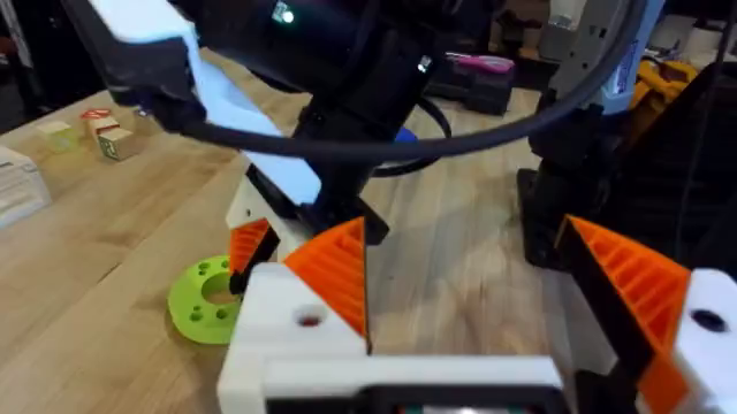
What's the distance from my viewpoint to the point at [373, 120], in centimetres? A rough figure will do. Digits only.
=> 24
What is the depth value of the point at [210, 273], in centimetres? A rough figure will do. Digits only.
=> 37
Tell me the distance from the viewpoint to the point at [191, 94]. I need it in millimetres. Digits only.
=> 128
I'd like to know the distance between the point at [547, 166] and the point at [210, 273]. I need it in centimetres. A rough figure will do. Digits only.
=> 36
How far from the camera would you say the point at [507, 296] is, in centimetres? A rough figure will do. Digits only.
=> 40
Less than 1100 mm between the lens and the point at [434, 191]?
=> Yes
